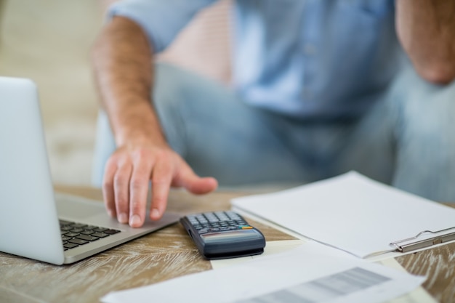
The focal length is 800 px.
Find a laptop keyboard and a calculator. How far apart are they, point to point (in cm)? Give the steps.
Laptop keyboard: at (82, 234), depth ~ 106.0 cm
Calculator: at (223, 235), depth ~ 99.9 cm
Difference in the image plane ~ 18.8 cm
Depth difference = 106.0 - 99.9 = 6.1 cm
Distance = sqrt(difference in the image plane**2 + depth difference**2) = sqrt(18.8**2 + 6.1**2) = 19.8 cm
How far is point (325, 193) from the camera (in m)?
1.23
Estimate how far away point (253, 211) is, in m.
1.16
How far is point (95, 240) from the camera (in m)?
1.04
